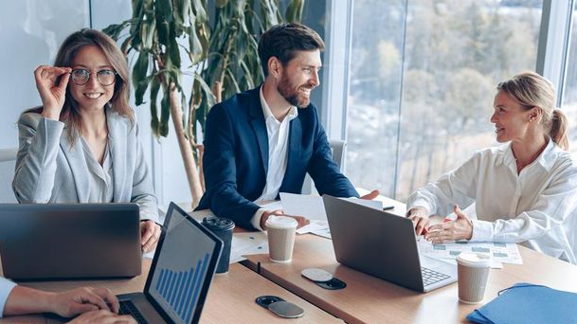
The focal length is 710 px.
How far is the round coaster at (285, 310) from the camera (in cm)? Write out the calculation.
Edges: (267, 305), (304, 314)
True size ≈ 8.1 cm
Size in pixels = sqrt((304 - 267)^2 + (314 - 305)^2) = 38 px
Depth = focal length * true size / size in pixels = 710 * 8.1 / 38 = 151.3 cm
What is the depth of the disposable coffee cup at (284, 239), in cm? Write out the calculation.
Edges: (282, 215), (282, 263)
True size ≈ 12.1 cm
Size in pixels = 263 - 215 = 48 px
Depth = focal length * true size / size in pixels = 710 * 12.1 / 48 = 179.0 cm
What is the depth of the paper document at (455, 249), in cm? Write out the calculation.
Edges: (419, 251), (521, 257)
True size ≈ 28.1 cm
Size in pixels = sqrt((521 - 419)^2 + (257 - 251)^2) = 102 px
Depth = focal length * true size / size in pixels = 710 * 28.1 / 102 = 195.6 cm
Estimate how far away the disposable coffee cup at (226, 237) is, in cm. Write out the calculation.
Edges: (210, 216), (226, 273)
True size ≈ 14.0 cm
Size in pixels = sqrt((226 - 210)^2 + (273 - 216)^2) = 59 px
Depth = focal length * true size / size in pixels = 710 * 14.0 / 59 = 168.5 cm
